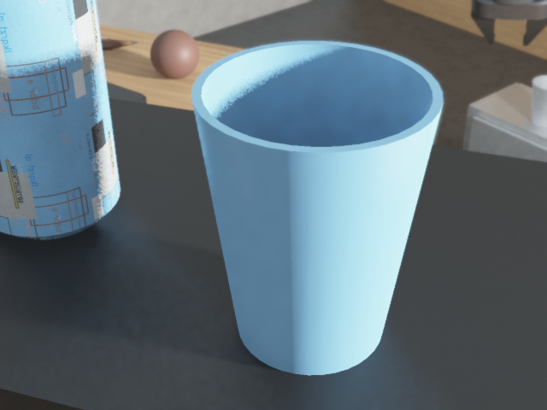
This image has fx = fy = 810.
> Longest visible extent of the cup? Measure in m. Digits only.
0.110
> I'm wondering whether the cup is less wide than 0.027 metres. Answer yes or no.
No
> open gripper how much for the ball? Measure in m. Digits only.
0.038
> Report the point-to-point distance between the ball seen at (x=174, y=54) and the cup seen at (x=314, y=202). Measure in m. Digits only.
0.440
